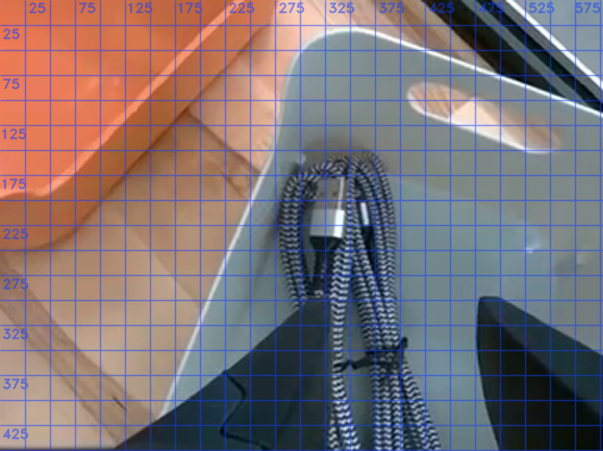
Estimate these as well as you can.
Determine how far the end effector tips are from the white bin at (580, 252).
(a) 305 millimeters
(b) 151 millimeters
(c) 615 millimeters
b
